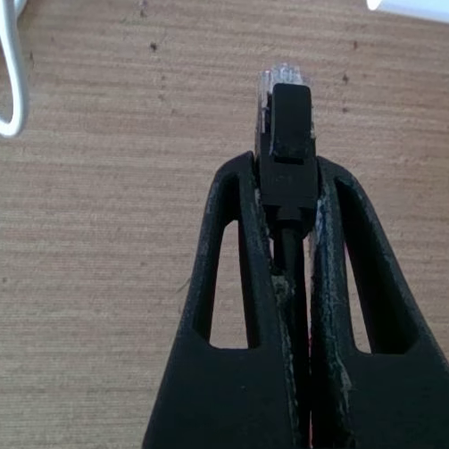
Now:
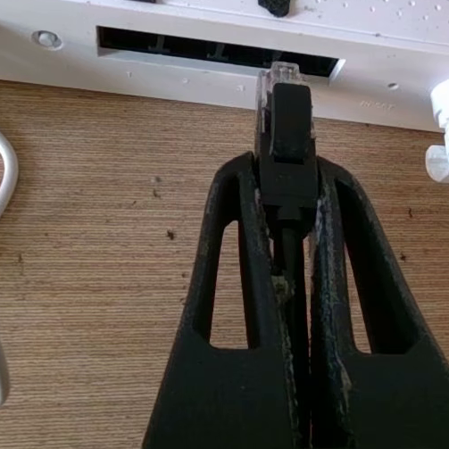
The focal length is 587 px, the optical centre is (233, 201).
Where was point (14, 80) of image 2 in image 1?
out of view
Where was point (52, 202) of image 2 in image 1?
[57, 14]
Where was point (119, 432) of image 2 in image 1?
[106, 186]
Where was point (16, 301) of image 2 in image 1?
[28, 87]
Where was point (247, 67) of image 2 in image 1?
out of view
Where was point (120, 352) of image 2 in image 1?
[109, 130]
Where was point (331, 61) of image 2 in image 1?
out of view
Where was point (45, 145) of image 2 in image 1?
out of view
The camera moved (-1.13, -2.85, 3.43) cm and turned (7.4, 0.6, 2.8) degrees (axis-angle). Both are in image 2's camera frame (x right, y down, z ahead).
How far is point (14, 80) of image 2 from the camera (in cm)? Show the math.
Match in image 1: out of view, so can't triangulate
Estimated depth: about 14.0 cm
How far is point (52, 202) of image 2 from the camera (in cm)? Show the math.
Match in image 1: (57, 14)
Lens distortion: small
Without the rotation = (57, 14) rotated by (-7.4, -0.6, -2.8) degrees = (49, 103)
Parallax in y = 103 - 202 = -99 px
Pixels from centre = 103 - 201 = -98 px
Depth = (focal length * move down - pixels from centre * move ahead) / parallax = (587 * (-2.85) - (-98) * 3.43) / (-99) = (-1672.95 - (-336.14)) / (-99) = -1336.81 / (-99) = 13.5 cm
